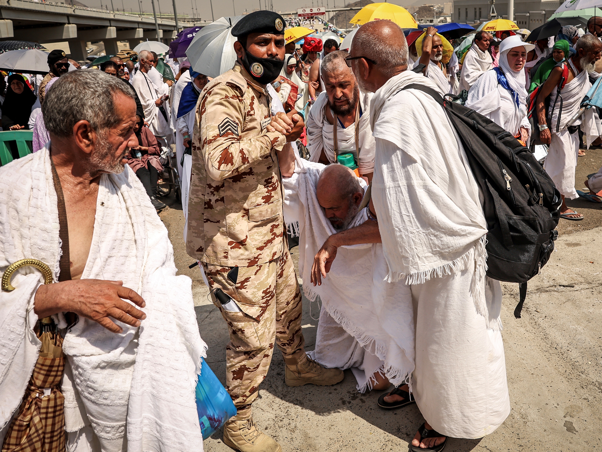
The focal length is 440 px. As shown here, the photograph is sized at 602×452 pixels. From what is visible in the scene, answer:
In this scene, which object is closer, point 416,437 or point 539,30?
point 416,437

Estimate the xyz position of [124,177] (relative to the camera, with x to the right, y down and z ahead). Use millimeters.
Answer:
(-745, -204, 1846)

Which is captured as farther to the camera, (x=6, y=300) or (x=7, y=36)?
(x=7, y=36)

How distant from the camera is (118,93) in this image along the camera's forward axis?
1.61 meters

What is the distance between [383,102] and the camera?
7.13 ft

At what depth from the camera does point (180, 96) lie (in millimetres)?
6609

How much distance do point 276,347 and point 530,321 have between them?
203cm

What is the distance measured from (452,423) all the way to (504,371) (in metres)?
0.40

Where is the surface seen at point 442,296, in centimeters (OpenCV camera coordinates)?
(71, 35, 219)

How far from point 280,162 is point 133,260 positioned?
1.04 metres

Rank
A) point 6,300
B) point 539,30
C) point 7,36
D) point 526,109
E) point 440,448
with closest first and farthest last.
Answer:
point 6,300 < point 440,448 < point 526,109 < point 539,30 < point 7,36

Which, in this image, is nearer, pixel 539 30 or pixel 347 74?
pixel 347 74

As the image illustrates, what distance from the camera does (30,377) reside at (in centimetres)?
156

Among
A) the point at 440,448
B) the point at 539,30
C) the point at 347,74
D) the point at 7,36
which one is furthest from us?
the point at 7,36

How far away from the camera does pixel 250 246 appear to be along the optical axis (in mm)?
2328

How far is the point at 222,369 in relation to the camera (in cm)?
321

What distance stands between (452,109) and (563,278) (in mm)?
2760

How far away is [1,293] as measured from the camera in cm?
144

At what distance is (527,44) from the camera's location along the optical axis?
541cm

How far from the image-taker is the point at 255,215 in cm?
233

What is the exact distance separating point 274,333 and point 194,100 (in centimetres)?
439

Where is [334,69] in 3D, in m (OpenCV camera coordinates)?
(0.27, -1.25, 3.49)

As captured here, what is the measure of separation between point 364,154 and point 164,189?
5286mm
